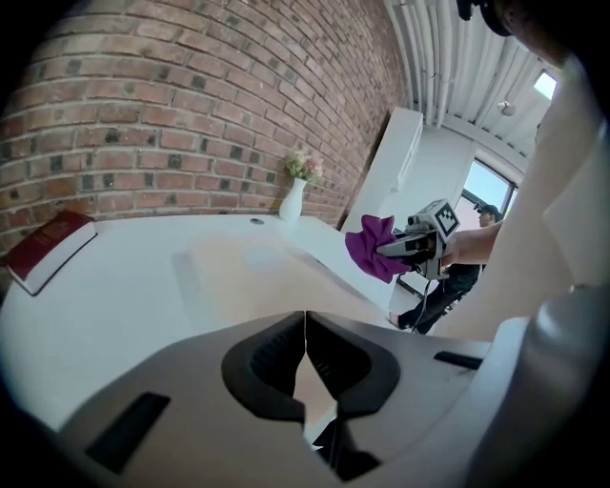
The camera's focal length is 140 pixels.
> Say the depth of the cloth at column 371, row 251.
Depth: 276 millimeters.
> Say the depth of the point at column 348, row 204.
Depth: 1440 millimeters.
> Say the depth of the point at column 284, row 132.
Depth: 528 millimeters.
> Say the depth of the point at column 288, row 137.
Depth: 555 millimeters.
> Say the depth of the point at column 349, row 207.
Depth: 1494 millimeters.
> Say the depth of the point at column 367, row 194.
Depth: 1277 millimeters.
